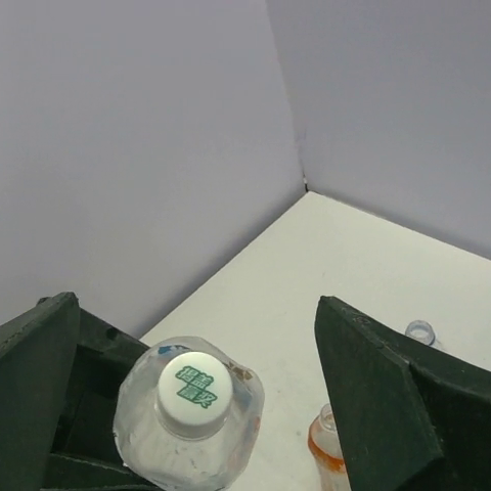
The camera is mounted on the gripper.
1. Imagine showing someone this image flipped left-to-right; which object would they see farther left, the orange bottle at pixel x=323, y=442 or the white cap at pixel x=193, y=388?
the orange bottle
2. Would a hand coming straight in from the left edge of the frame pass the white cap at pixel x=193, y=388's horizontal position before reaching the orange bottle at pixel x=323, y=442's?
yes
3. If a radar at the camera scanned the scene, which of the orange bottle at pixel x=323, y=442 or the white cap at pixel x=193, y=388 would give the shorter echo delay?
the white cap
